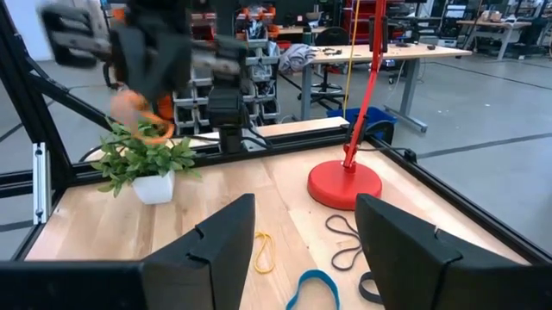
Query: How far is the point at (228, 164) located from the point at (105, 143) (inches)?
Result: approx 10.1 inches
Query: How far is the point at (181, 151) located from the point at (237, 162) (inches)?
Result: approx 6.6 inches
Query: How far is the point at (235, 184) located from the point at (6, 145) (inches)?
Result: approx 112.9 inches
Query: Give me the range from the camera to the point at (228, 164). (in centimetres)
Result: About 65.4 centimetres.
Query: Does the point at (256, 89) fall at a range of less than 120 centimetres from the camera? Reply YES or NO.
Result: NO
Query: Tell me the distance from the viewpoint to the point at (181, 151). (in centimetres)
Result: Close to 51.9 centimetres.
